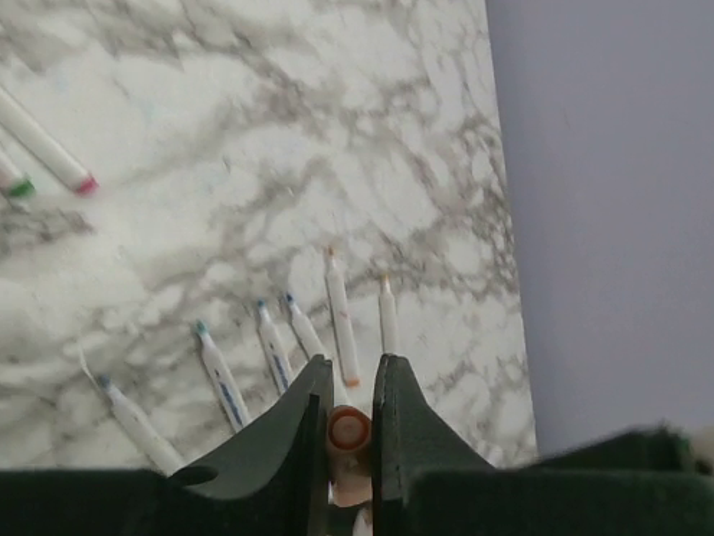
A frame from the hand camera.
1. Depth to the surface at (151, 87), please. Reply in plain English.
Roughly 345mm from the viewpoint.
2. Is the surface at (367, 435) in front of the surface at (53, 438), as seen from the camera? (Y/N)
Y
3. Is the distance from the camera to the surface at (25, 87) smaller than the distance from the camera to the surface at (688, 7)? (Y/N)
Y
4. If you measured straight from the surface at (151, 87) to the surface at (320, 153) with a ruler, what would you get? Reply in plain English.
Approximately 146mm.
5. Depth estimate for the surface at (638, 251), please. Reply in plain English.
Roughly 682mm from the viewpoint.
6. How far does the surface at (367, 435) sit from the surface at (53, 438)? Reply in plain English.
Around 228mm, point to point.
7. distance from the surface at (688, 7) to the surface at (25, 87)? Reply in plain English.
approx 673mm
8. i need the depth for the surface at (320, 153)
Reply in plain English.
457mm.
